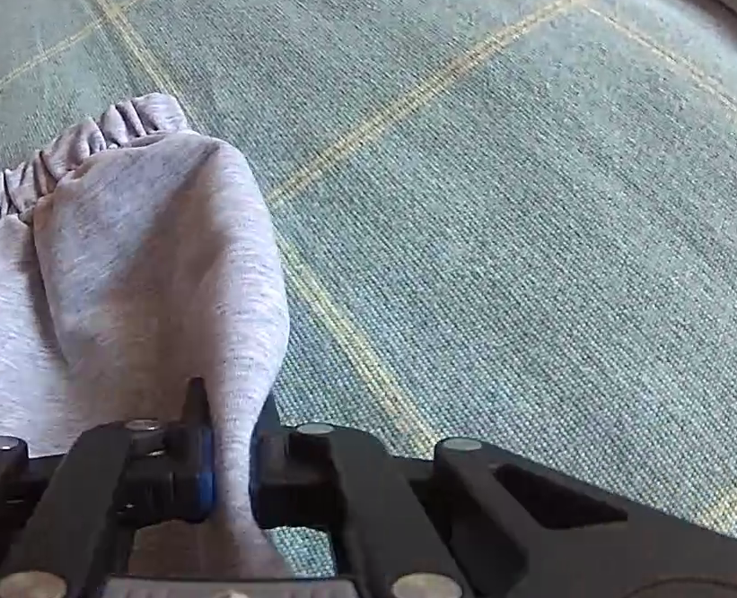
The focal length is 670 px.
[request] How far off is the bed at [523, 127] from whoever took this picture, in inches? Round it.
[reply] about 8 in
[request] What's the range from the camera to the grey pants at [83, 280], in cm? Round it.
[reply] about 17 cm
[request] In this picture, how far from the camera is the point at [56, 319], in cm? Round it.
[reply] about 17 cm
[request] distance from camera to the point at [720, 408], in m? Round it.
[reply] about 0.15 m
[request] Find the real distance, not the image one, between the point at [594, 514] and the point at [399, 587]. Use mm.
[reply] about 29 mm
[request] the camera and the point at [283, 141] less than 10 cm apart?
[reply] no
